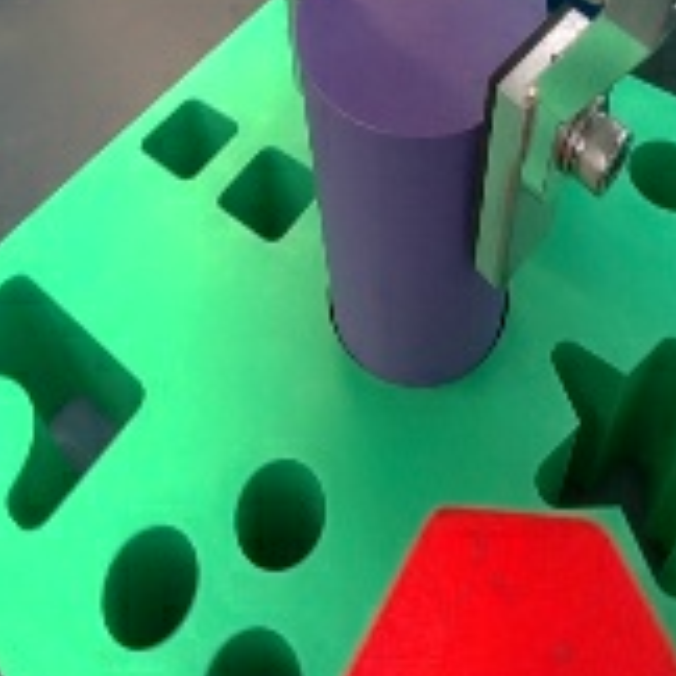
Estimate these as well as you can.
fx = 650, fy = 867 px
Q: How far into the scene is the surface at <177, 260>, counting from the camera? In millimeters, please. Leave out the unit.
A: 201
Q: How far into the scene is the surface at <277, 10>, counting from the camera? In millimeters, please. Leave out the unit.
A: 263
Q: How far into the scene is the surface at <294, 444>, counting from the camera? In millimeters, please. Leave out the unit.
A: 169
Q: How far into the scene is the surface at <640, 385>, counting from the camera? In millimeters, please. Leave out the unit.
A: 183
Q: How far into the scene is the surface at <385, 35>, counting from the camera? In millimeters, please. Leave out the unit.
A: 120
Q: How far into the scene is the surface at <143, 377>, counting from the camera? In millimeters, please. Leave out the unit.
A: 182
